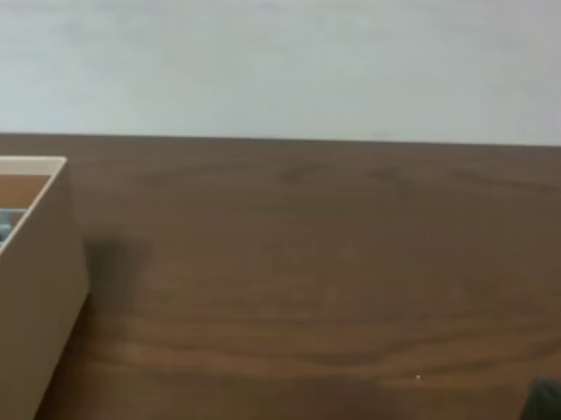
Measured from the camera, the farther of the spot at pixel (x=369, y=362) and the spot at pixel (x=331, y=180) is the spot at pixel (x=331, y=180).
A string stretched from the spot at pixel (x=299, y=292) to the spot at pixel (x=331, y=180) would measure 169mm.
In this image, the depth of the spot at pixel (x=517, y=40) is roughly 551mm.
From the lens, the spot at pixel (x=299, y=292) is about 386mm away.
